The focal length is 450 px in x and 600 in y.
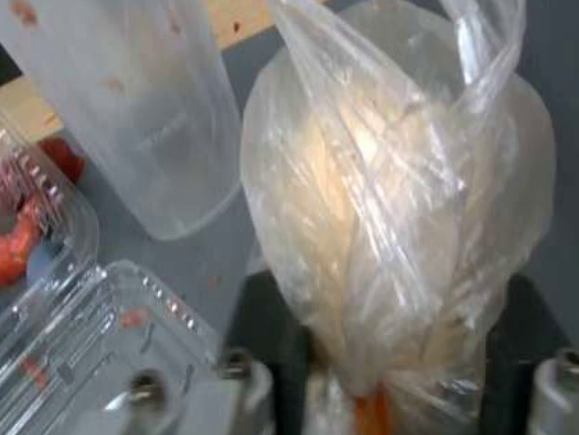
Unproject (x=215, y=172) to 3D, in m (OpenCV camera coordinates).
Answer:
(-0.034, -0.015, 0.219)

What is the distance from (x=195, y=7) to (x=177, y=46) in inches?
0.75

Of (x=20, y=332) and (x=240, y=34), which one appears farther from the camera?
(x=240, y=34)

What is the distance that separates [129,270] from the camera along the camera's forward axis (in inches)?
8.10

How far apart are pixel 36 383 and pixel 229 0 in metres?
0.26

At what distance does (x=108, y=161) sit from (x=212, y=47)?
5.9 cm

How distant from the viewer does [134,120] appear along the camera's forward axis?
19.1 cm

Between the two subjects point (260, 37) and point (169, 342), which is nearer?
point (169, 342)

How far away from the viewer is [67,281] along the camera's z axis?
0.699 feet

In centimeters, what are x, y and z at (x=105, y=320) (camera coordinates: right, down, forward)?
(-7.7, 3.3, 19.8)

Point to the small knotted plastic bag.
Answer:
(398,199)

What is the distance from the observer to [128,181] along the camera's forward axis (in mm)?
206

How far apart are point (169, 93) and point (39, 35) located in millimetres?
46

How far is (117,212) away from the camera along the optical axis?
24.4 cm

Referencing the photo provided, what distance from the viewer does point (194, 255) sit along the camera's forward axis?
20.6 centimetres

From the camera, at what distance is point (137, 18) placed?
0.18 metres

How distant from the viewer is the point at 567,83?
16.7 cm
